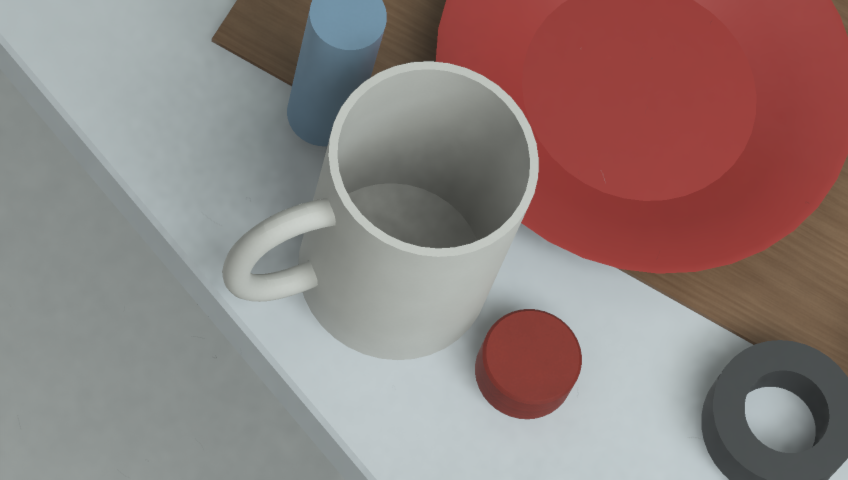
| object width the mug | 71 mm |
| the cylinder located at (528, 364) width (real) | 37 mm |
